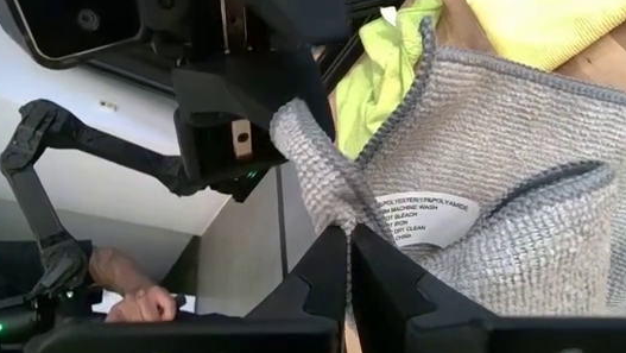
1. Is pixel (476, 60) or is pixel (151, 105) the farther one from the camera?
Pixel (151, 105)
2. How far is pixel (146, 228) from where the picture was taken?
357.1 cm
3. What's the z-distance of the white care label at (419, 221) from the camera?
14.7 cm
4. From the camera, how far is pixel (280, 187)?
262.8 cm
